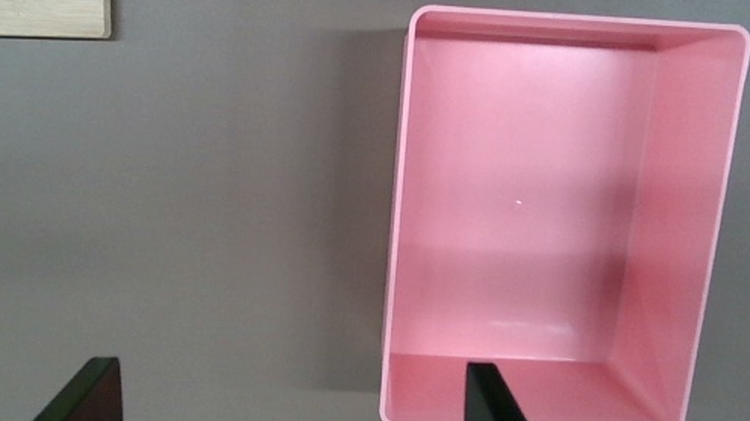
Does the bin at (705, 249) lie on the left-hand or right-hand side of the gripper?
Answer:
The bin at (705, 249)? right.
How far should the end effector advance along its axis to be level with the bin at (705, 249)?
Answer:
That'd be 0.275 meters.
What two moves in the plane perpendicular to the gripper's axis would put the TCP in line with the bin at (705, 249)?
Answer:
The gripper should go 0.295 meters right and 0.041 meters down.
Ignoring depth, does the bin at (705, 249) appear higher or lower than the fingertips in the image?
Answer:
In the image, the bin at (705, 249) appears higher than the fingertips.
